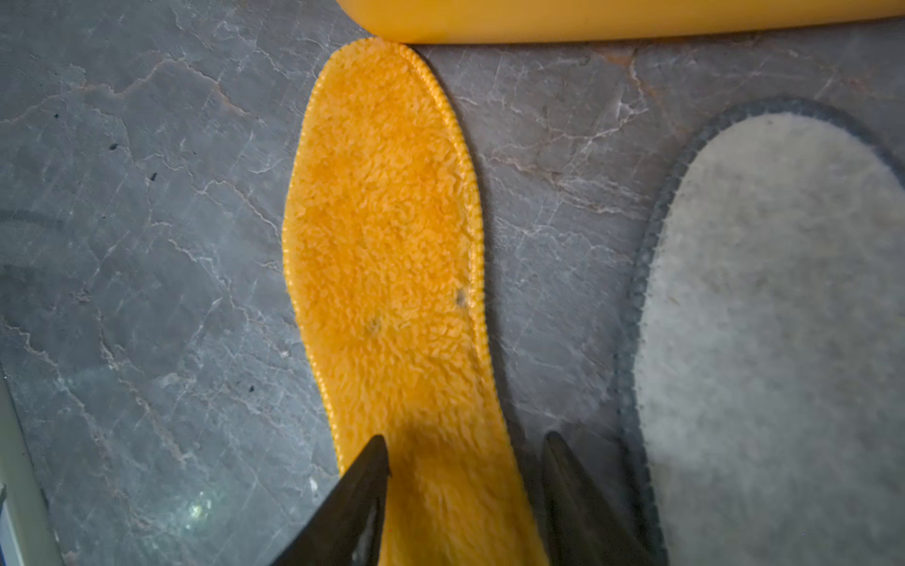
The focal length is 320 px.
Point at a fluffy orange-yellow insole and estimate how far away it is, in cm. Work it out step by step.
Pixel: (382, 225)
Edges: (300, 330), (483, 296)
Apparent size = √((483 - 300)² + (330 - 296)²) = 186 px
True size ≈ 6.8 cm
Depth = focal length × true size / apparent size = 320 × 6.8 / 186 = 11.7 cm
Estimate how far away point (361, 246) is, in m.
0.117
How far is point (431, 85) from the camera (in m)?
0.126
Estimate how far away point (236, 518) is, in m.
0.118
